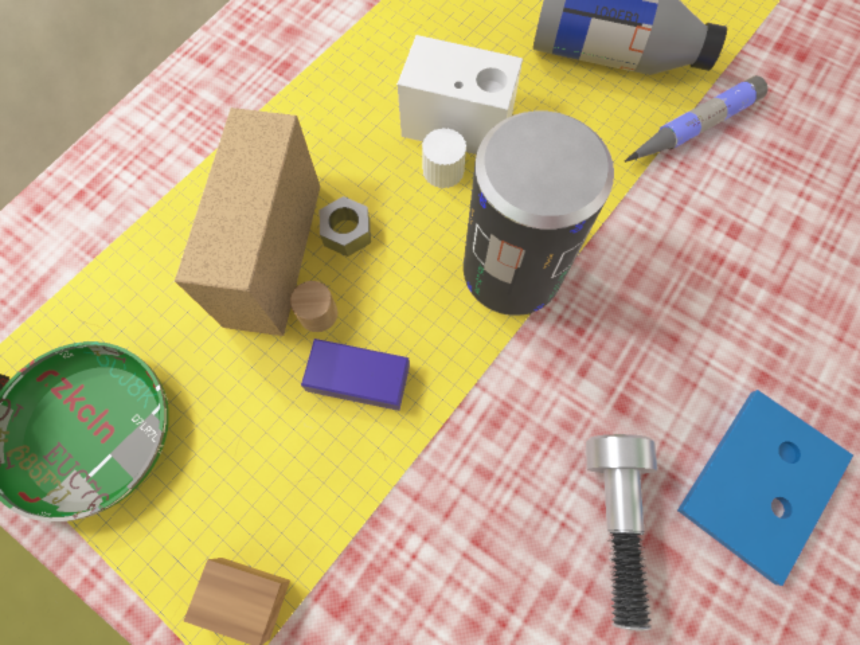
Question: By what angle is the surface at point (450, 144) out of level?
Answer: 0 degrees

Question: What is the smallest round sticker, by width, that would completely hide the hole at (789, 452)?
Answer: 13 mm

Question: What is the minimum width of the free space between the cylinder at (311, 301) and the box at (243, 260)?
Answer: 6 mm

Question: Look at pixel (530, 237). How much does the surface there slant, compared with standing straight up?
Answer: 0 degrees

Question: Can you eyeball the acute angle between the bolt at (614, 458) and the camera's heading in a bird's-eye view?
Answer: 3 degrees

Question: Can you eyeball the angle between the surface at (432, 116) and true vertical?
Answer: 0 degrees

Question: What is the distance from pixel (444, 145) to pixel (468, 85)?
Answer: 41 mm

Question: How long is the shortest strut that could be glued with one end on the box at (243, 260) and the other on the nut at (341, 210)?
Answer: 8 mm

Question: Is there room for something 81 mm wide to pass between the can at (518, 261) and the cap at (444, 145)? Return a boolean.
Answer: False

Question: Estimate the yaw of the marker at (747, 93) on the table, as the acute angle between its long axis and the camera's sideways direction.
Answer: 31 degrees

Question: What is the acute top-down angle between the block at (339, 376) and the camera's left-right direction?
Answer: 12 degrees

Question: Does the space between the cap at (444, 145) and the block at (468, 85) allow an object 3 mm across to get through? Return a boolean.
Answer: True

